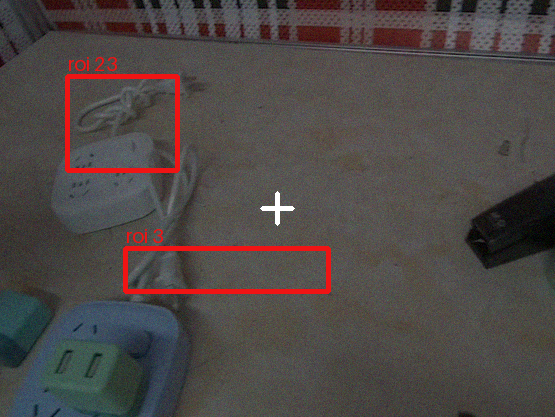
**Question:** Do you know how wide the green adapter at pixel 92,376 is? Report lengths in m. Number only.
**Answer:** 0.053

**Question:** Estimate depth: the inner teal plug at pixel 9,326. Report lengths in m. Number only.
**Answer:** 0.309

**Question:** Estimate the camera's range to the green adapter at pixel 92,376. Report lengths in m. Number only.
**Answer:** 0.222

